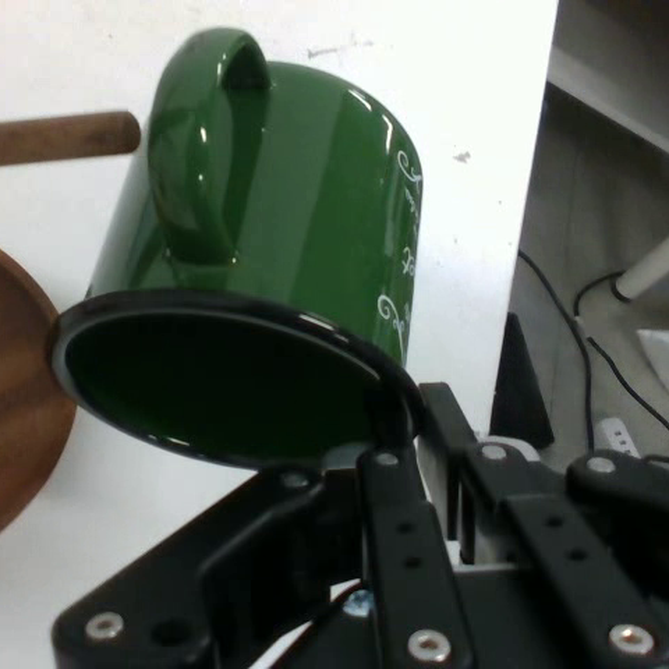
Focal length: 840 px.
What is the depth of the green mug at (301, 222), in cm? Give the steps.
Physical size ≈ 10.3 cm
Endpoints: (201, 456), (358, 89)
Size in the image = √((358 − 201)² + (456 − 89)²) = 399 px
Depth = focal length × physical size ÷ size in the image = 840 × 10.3 ÷ 399 = 21.7 cm
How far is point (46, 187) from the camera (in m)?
0.371
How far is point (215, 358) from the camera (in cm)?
23.0
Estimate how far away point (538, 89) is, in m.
0.543
